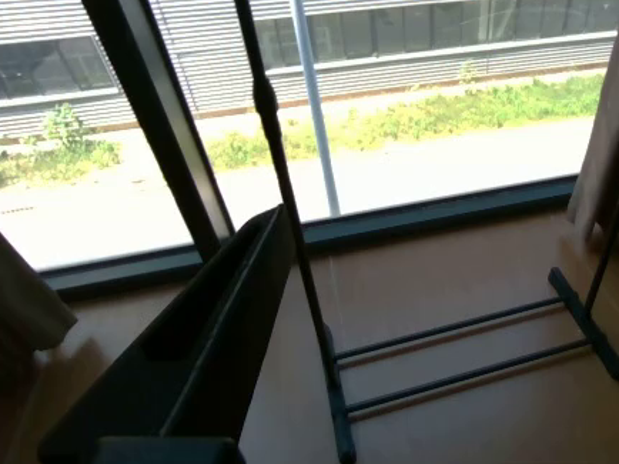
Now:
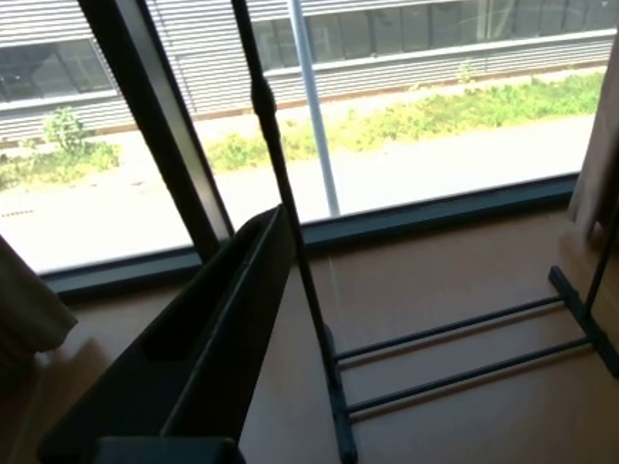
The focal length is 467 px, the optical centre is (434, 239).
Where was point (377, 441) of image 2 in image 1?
[375, 441]
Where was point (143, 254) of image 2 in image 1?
[143, 252]
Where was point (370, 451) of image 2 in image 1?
[368, 451]
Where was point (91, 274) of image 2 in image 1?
[91, 272]
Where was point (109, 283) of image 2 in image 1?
[108, 281]
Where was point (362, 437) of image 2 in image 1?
[361, 437]
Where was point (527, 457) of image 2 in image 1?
[525, 458]
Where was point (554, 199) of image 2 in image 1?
[557, 199]
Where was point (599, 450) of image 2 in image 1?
[598, 452]
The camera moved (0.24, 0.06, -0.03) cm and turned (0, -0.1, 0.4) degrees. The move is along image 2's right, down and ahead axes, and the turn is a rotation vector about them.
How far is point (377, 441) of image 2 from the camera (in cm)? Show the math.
Match in image 1: (375, 441)
Lens distortion: small
Without the rotation = (375, 441) rotated by (0, 0.1, -0.4) degrees = (377, 441)
Disparity in x = 377 - 377 = 0 px, too small to triangulate
Estimated depth ≈ 101.4 cm
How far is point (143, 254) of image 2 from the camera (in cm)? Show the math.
Match in image 1: (143, 252)
Lens distortion: small
Without the rotation = (143, 252) rotated by (0, 0.1, -0.4) degrees = (144, 254)
Disparity in x = 144 - 143 = 1 px, too small to triangulate
Estimated depth ≈ 142.2 cm
